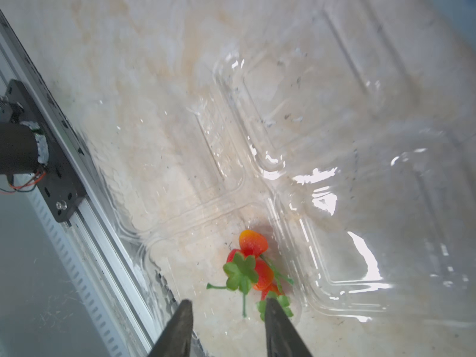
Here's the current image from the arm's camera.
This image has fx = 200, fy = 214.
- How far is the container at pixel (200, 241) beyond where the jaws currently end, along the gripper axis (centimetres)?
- Approximately 9.4 cm.
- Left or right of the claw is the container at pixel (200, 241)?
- For the container at pixel (200, 241), it's left.
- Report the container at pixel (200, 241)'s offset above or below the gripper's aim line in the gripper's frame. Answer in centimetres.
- Go 4.9 cm down.
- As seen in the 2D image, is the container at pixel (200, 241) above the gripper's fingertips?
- Yes.
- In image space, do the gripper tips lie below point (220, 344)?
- No.
